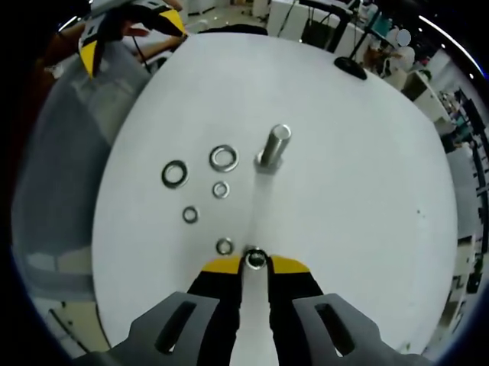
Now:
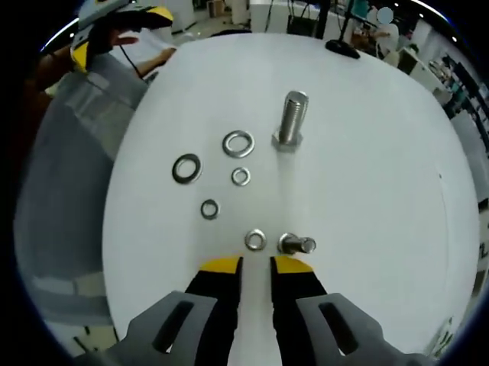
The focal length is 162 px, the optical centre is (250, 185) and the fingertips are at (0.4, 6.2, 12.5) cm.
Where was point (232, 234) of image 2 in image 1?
[207, 239]
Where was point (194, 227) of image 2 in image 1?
[176, 229]
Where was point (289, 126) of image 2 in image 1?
[271, 153]
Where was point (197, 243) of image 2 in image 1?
[177, 242]
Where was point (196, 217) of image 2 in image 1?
[179, 220]
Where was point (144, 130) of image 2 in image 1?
[141, 127]
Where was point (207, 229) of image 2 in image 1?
[187, 232]
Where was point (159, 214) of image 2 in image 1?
[147, 212]
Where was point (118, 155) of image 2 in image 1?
[114, 146]
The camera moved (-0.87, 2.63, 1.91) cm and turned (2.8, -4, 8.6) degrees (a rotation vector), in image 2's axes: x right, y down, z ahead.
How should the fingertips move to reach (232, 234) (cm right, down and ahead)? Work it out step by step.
Match in image 1: (207, 239)
Lens distortion: too large to triangulate
Estimated depth ≈ 14.0 cm
Right of the camera ≈ -1.6 cm
Down from the camera ≈ 4.4 cm
Offset = (right, down, depth) - fingertips = (-1.6, 4.4, 14.0) - (0.4, 6.2, 12.5) = (-2.0, -1.8, 1.5) cm
Between the fingers? maybe
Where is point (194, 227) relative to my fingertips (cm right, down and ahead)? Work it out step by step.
Match in image 1: (176, 229)
Lens distortion: too large to triangulate
Estimated depth ≈ 14.3 cm
Right of the camera ≈ -5.3 cm
Down from the camera ≈ 4.0 cm
Offset = (right, down, depth) - fingertips = (-5.3, 4.0, 14.3) - (0.4, 6.2, 12.5) = (-5.7, -2.2, 1.8) cm
Between the fingers? no
